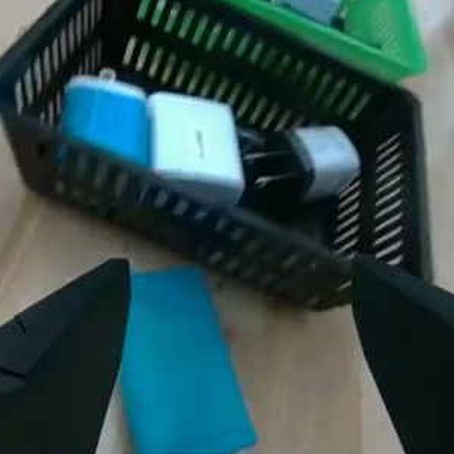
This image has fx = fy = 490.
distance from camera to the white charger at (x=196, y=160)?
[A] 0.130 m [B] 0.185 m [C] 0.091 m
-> B
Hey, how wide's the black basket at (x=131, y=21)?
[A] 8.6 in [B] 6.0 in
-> B
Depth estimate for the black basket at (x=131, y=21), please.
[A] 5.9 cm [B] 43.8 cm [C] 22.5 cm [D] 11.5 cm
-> C
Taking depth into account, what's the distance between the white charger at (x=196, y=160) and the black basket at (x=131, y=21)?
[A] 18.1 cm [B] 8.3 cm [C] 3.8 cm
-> B
